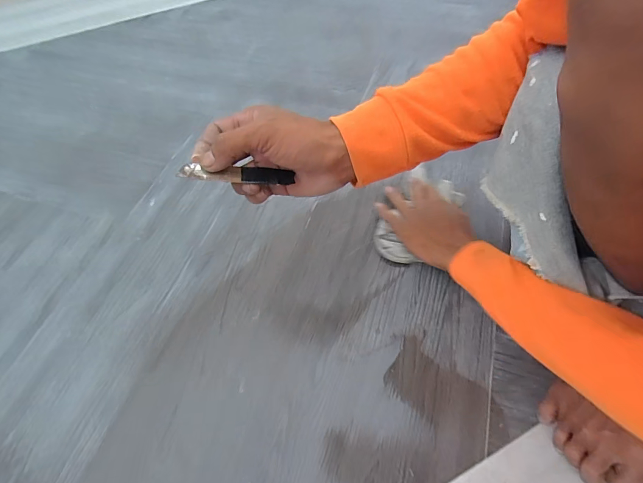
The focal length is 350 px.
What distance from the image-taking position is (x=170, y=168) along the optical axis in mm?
691

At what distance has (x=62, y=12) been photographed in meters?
1.133

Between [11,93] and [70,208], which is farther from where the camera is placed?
[11,93]

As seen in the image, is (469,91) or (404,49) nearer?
(469,91)

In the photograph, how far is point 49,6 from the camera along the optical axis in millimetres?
1159

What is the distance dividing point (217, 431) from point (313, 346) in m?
0.156

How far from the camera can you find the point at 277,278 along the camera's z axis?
55.1 cm

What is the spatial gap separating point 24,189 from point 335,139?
69.4 centimetres

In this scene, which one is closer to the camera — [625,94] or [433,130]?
[625,94]

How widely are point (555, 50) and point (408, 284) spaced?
13.04 inches

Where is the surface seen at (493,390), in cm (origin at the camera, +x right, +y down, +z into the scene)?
(21.8, 18.9, 44.6)

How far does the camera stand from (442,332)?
487 millimetres

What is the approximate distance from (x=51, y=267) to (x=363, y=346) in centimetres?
52.0

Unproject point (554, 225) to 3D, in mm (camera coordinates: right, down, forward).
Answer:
(205, -14, 309)

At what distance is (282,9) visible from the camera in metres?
1.033

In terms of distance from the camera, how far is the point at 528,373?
0.451 m

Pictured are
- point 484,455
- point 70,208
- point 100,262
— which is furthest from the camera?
point 70,208

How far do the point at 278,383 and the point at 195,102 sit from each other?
0.656 m

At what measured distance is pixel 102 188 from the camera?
67.0 cm

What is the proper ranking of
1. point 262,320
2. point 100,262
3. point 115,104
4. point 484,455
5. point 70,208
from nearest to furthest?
point 484,455 → point 262,320 → point 100,262 → point 70,208 → point 115,104

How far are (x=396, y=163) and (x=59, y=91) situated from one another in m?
0.933

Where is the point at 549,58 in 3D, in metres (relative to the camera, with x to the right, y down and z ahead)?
(0.194, -0.156, 0.299)

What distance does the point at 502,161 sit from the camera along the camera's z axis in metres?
0.352
